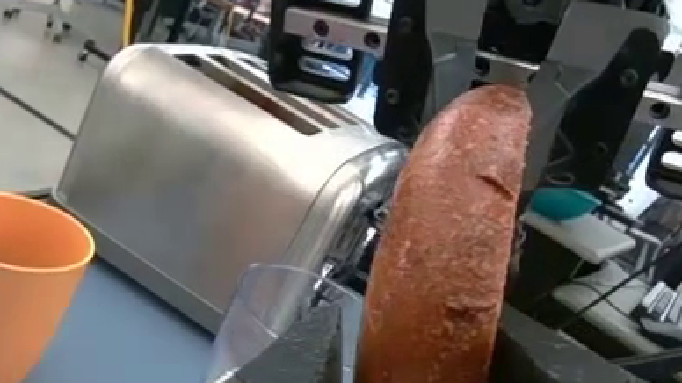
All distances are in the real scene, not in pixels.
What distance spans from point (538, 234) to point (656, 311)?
0.29 m

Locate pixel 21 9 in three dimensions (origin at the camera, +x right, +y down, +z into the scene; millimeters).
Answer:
(-2500, -1417, 4612)

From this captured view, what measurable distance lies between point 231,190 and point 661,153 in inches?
12.79

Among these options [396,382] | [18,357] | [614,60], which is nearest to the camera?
[396,382]

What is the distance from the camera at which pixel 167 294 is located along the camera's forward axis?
49.2 cm

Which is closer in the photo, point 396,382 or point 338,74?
point 396,382

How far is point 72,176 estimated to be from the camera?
1.652ft

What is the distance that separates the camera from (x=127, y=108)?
1.567ft

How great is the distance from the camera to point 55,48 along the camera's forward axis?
420.4cm

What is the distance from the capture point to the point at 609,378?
0.07 m

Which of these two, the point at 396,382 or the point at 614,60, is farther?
the point at 614,60

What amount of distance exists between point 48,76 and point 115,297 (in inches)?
145.98

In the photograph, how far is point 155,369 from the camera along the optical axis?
420 millimetres

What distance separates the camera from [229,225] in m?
0.47

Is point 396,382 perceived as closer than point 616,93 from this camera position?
Yes

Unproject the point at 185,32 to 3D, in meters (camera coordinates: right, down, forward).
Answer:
(-0.987, -1.003, 3.724)

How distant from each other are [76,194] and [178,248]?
0.11 meters

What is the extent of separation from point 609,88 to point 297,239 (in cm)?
29.6

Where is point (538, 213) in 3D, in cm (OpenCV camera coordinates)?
(38.1, 4.4, 108.9)

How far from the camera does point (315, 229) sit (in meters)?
0.45

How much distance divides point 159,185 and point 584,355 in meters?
0.44

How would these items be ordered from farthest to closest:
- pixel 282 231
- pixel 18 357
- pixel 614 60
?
pixel 282 231
pixel 18 357
pixel 614 60

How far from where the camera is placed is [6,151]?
101.78 inches
